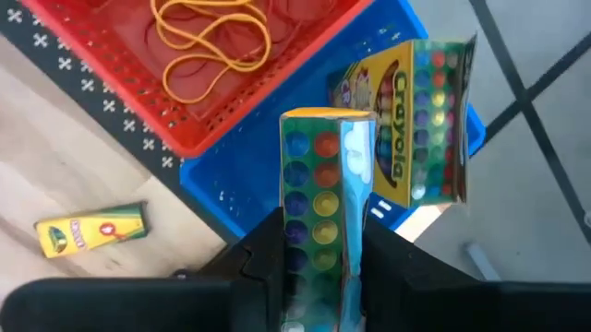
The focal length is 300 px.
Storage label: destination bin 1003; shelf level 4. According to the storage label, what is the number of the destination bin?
Bin 1003
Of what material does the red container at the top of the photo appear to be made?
Plastic
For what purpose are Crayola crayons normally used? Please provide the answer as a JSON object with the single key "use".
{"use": "drawing and colouring"}
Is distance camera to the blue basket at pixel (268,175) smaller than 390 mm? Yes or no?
Yes
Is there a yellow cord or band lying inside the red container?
Yes, there is.
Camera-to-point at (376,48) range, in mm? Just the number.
206
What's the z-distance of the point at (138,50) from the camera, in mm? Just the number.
180
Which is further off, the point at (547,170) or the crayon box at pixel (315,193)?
point at (547,170)
